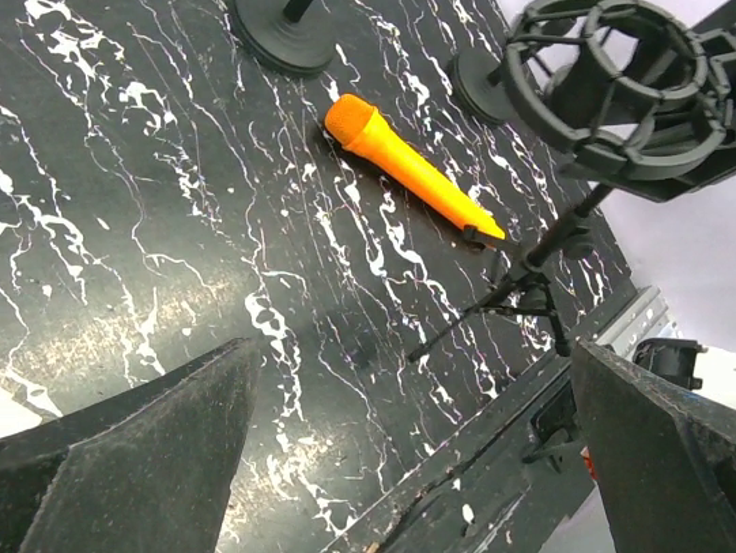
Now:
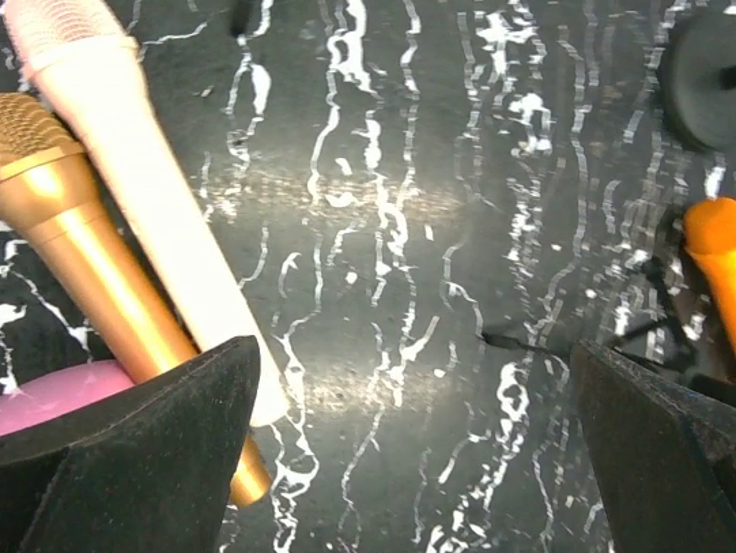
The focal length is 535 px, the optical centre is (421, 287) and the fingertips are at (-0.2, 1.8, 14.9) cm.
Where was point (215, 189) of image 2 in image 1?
out of view
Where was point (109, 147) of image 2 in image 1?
out of view
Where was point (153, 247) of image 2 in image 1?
out of view
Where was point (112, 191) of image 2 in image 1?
out of view
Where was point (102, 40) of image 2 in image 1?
out of view
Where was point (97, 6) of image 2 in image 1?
out of view
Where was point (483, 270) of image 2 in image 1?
[176, 233]
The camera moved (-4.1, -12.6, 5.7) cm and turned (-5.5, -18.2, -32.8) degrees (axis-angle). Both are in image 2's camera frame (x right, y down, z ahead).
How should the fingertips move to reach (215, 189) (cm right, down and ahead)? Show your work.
Match in image 1: out of view, so can't triangulate
Depth by eye ≈ 29.8 cm
Right of the camera = (x - centre x) × depth / focal length = (215 - 421) × 29.8 / 535 = -11.5 cm
Down from the camera = (y - centre y) × depth / focal length = (189 - 287) × 29.8 / 535 = -5.5 cm
From the fingertips = (right, down, depth) - fingertips = (-11.5, -5.5, 29.8) - (-0.2, 1.8, 14.9) = (-11.3, -7.3, 14.9) cm
Is that point where the fingertips would close? no
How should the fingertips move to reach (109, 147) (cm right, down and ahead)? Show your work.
Match in image 1: out of view, so can't triangulate
Depth by eye ≈ 24.7 cm
Right of the camera ≈ -14.6 cm
Down from the camera ≈ -6.5 cm
From the fingertips = (right, down, depth) - fingertips = (-14.6, -6.5, 24.7) - (-0.2, 1.8, 14.9) = (-14.4, -8.3, 9.8) cm
Is that point where the fingertips would close? no
